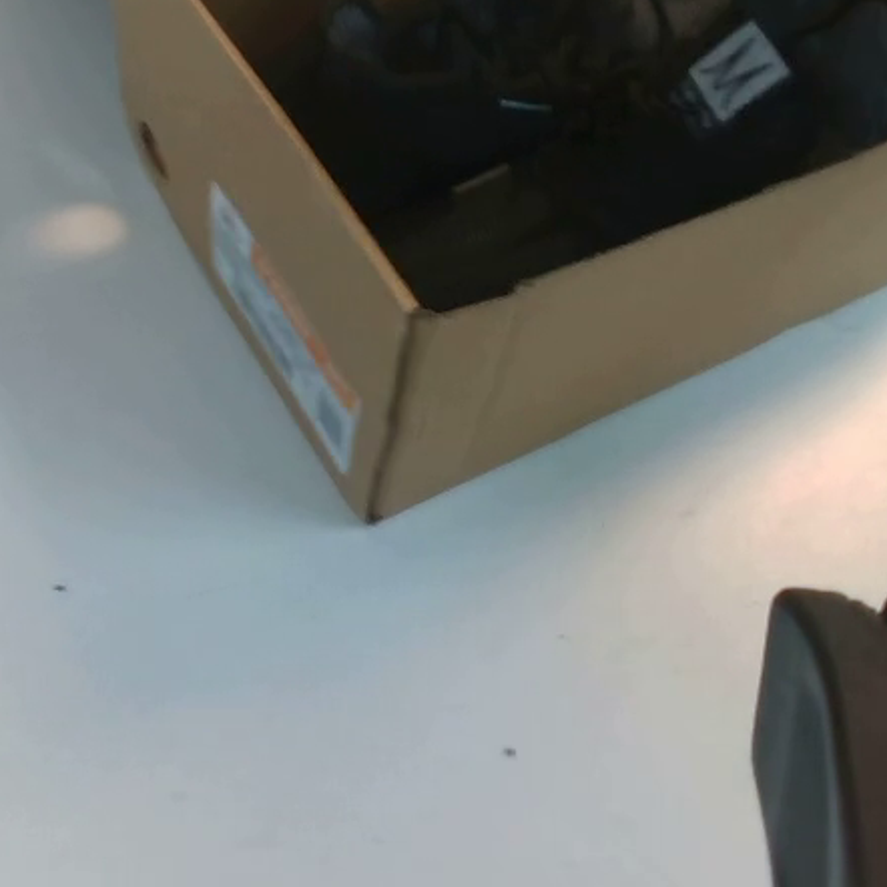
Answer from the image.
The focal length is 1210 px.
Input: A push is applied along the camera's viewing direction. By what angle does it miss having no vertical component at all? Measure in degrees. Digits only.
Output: 56
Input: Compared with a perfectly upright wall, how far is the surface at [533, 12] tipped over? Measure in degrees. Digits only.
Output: 18
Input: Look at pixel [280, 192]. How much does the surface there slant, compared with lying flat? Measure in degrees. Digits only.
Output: 88
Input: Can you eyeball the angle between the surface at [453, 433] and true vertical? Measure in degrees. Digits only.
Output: 3
